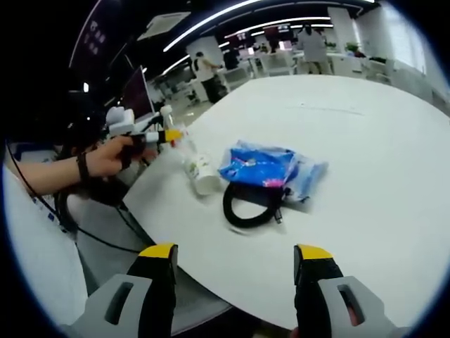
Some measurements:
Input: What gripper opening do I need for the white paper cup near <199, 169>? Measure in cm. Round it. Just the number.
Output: 5
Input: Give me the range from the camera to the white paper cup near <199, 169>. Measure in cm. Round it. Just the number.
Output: 30
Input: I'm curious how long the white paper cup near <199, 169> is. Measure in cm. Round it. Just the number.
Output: 9
